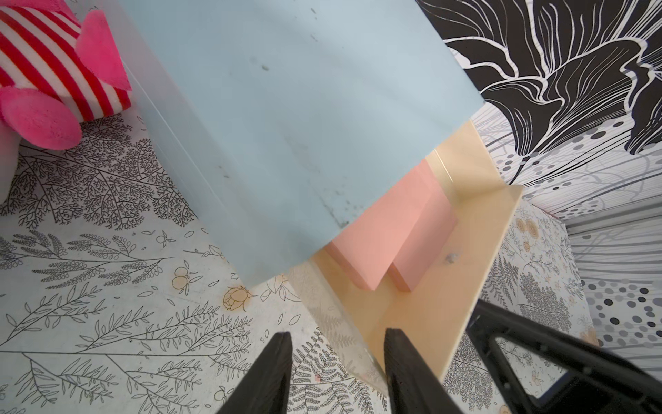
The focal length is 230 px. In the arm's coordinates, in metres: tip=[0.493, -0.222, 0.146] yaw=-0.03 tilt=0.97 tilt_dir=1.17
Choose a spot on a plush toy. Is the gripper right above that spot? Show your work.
Plush toy: at (65, 85)
Where the gripper would land: (264, 327)
Offset right in the picture ≈ -0.152 m
Offset up in the picture ≈ 0.134 m
Picture right, in the arm's axes = (cos(yaw), sin(yaw)) = (cos(-0.03), sin(-0.03)) = (1.000, -0.030)
Picture up, in the arm's axes = (-sin(yaw), cos(yaw)) = (0.030, 1.000)
Move = offset right × picture right + offset up × picture up = -0.152 × (1.000, -0.030) + 0.134 × (0.030, 1.000) = (-0.148, 0.139) m
Target = tip + move = (0.493, -0.222) + (-0.148, 0.139) = (0.345, -0.083) m
Distance to move = √((-0.148)² + 0.139²) = 0.203 m
Lined up (within 0.02 m)? 0.203 ≥ 0.02, so no
